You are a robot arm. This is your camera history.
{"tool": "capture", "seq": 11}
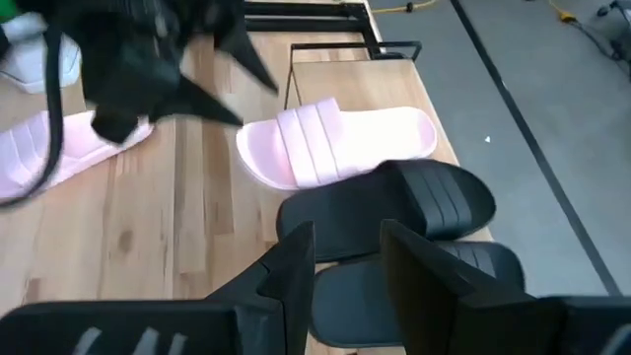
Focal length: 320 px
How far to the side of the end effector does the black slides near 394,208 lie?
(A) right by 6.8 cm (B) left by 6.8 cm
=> A
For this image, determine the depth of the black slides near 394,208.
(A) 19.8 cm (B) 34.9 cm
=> B
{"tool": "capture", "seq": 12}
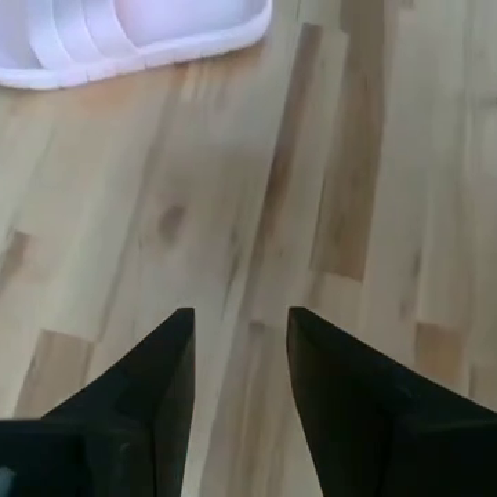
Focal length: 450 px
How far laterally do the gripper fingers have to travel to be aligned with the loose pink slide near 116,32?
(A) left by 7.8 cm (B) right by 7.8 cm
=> A
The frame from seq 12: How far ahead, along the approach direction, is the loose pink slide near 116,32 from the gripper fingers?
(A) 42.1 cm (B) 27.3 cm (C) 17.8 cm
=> B
